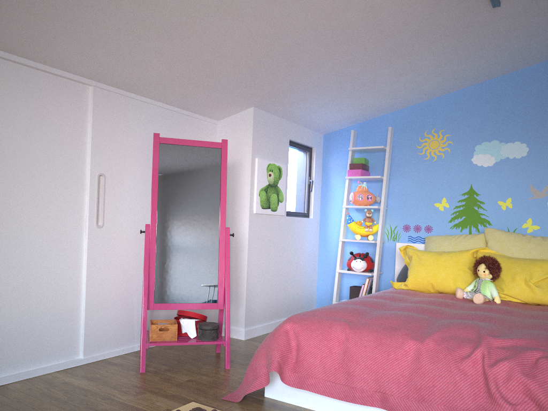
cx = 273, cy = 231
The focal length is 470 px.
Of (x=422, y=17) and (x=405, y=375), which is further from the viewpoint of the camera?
(x=422, y=17)

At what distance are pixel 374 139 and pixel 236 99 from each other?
1537 millimetres

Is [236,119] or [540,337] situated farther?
[236,119]

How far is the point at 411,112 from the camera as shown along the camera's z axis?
168 inches

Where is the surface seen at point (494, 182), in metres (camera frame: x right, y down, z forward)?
(1.81, -0.41, 3.89)

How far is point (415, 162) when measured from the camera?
167 inches

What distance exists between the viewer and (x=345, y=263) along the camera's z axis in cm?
460

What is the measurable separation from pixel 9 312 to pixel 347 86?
8.98ft

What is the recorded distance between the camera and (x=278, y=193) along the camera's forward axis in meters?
4.06

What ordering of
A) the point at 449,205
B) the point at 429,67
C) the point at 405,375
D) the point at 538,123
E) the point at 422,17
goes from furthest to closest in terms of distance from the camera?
the point at 449,205 > the point at 538,123 > the point at 429,67 > the point at 422,17 > the point at 405,375

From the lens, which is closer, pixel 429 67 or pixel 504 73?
pixel 429 67

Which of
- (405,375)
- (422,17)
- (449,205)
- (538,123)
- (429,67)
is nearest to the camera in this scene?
(405,375)

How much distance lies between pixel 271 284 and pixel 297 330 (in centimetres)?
162

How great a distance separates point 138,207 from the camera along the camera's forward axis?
3.28 m

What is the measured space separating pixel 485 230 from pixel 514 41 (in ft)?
4.55

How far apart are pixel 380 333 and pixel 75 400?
155cm

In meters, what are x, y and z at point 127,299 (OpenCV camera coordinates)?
(-1.00, 0.46, 3.23)

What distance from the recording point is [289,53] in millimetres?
2951

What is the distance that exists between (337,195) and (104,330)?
2.55m

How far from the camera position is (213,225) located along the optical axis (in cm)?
315

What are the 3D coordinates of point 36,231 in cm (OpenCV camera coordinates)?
(-135, 0, 269)

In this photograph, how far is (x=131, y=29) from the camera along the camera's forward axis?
2.44 metres

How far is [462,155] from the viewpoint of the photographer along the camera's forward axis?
13.2 ft
